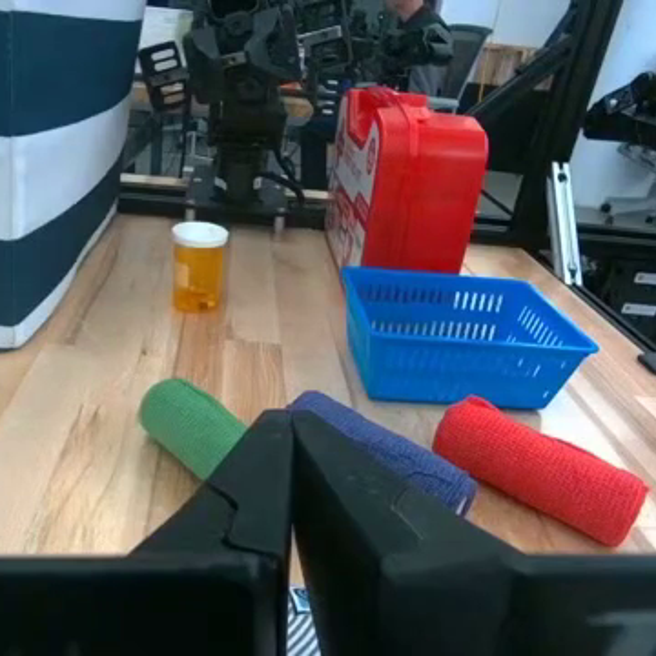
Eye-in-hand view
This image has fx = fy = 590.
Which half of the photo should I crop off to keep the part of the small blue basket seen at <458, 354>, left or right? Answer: left
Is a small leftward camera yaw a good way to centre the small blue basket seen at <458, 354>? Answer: no
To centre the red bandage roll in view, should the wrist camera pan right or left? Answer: right
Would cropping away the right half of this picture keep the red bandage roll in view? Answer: no
